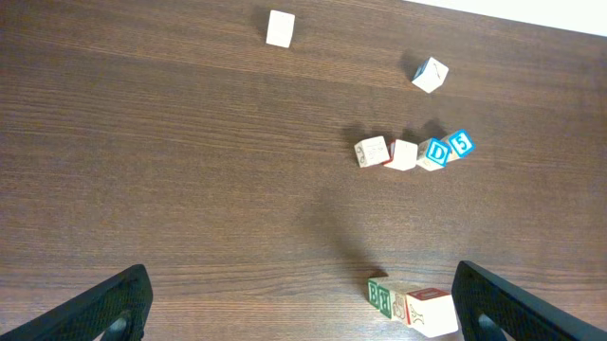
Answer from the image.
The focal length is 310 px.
Do you need to move left to be aligned with the block seen at [429, 80]?
Answer: no
